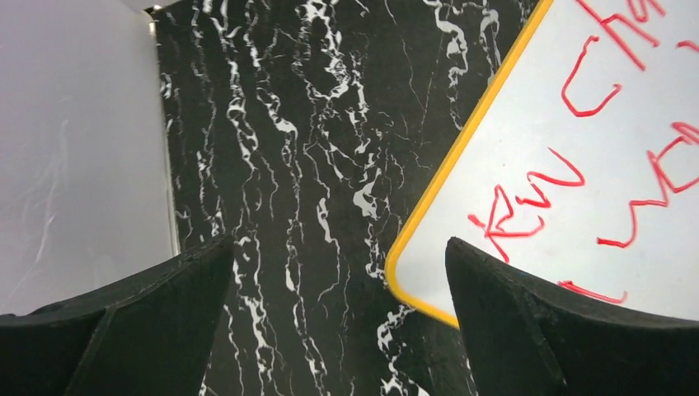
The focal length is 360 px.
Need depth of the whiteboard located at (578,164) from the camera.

around 9.3in

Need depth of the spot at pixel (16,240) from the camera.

around 13.2in

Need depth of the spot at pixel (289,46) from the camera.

around 17.9in

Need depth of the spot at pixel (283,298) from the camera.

around 16.7in

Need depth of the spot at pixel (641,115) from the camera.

around 9.4in

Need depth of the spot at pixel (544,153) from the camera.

around 9.0in

